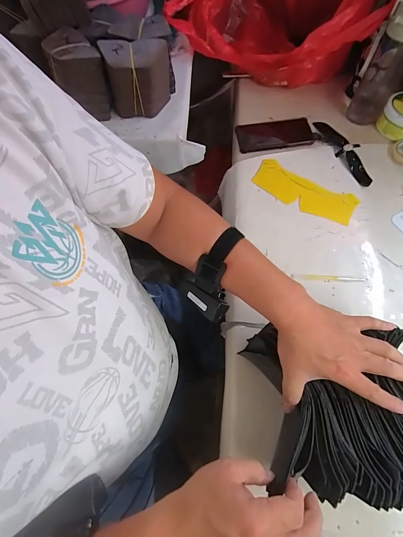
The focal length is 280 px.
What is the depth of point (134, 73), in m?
0.573
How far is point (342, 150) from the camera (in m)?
0.612
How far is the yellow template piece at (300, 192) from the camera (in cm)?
58.9
